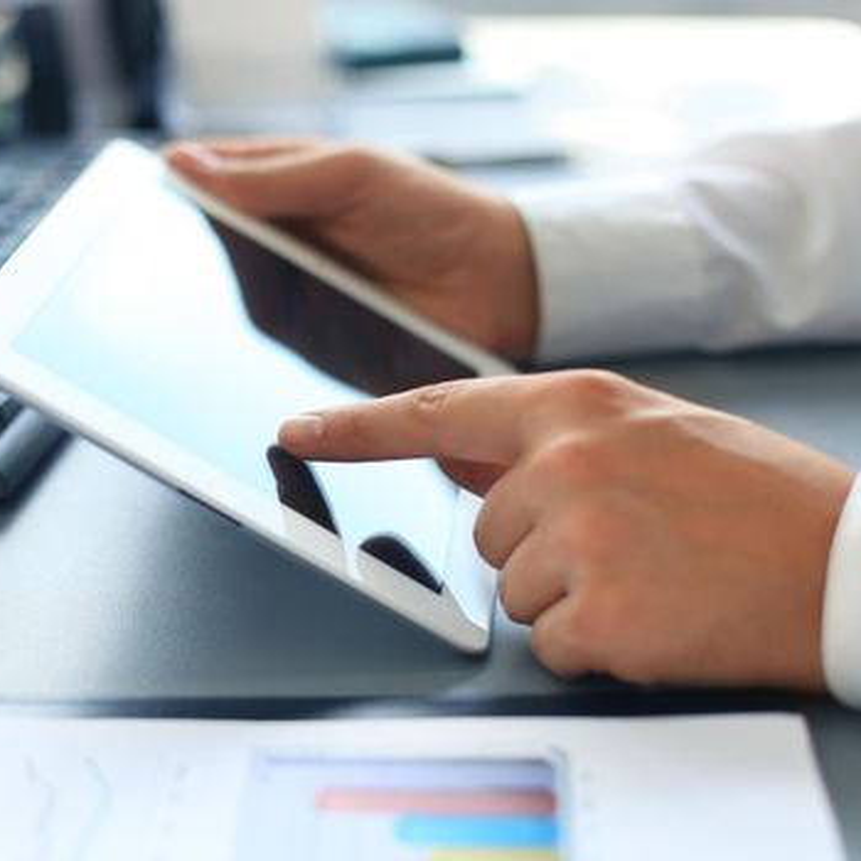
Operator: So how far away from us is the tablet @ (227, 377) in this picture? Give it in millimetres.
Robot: approximately 868 mm
